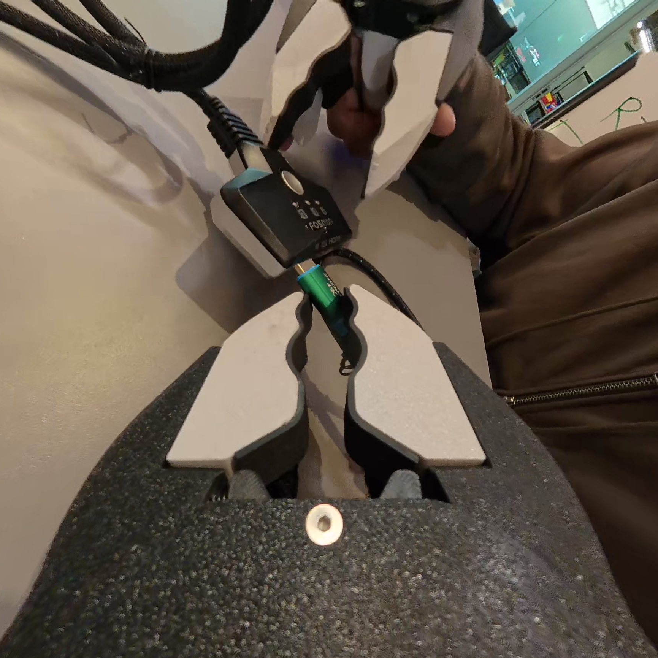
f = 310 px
Prompt: How far away does the black switch box at [281, 212] sit from the point where this was shot in cm? Digits only.
Response: 13.1

Prompt: distance from point [317, 450] to the black switch box at [281, 212] in cm? Digits only.
Response: 12.0

Prompt: How far off is point [317, 450] from whoever took this picture in cm? Digits only.
Response: 16.4

Prompt: What's the z-distance of point [322, 408] from the camera in cm? Digits only.
Response: 17.4

Prompt: Estimate the distance that separates point [34, 410] and point [322, 408]. (in cm) Digits only.
Response: 11.9

